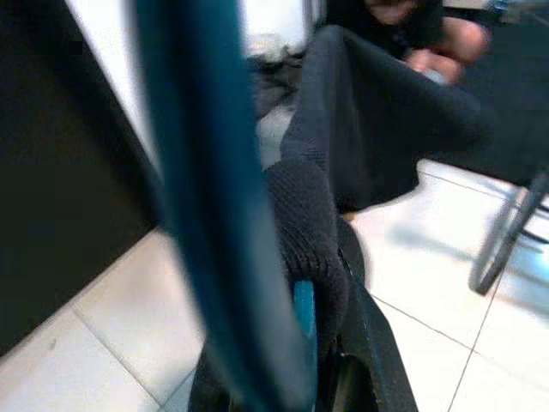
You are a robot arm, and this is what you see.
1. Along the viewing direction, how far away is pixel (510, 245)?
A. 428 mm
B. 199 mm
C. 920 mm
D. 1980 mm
C.
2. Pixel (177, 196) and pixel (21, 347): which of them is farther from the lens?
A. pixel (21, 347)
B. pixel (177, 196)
A.
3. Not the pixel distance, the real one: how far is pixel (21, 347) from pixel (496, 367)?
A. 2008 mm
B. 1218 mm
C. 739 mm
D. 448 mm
B.
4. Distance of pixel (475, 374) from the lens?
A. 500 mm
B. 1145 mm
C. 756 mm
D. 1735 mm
C.
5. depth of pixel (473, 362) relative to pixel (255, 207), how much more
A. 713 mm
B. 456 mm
A.
